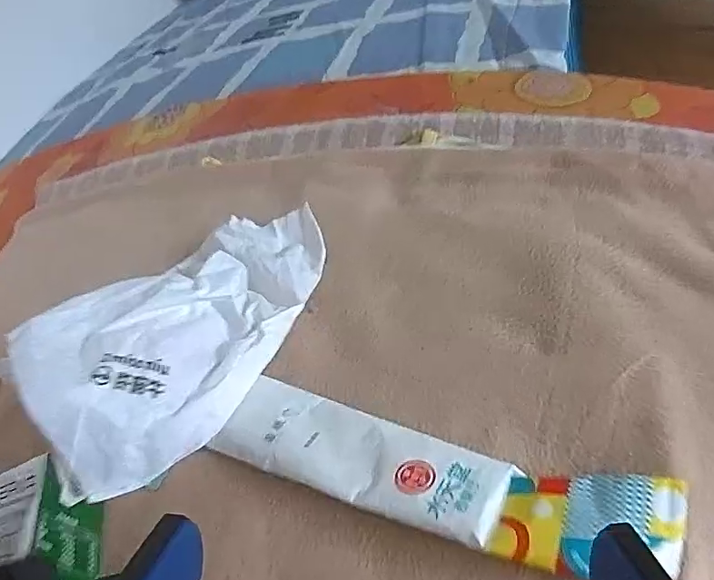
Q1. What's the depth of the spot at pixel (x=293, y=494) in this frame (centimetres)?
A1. It's 21.8 centimetres away.

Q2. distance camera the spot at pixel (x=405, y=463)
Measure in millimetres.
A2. It's 198 millimetres away.

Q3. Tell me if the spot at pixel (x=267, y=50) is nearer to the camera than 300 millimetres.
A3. no

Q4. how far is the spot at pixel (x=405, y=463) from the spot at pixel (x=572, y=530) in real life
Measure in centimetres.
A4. Somewhere around 6.6 centimetres.

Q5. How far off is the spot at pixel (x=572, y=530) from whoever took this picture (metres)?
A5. Estimated at 0.161 metres.

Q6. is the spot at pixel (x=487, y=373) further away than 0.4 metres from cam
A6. no

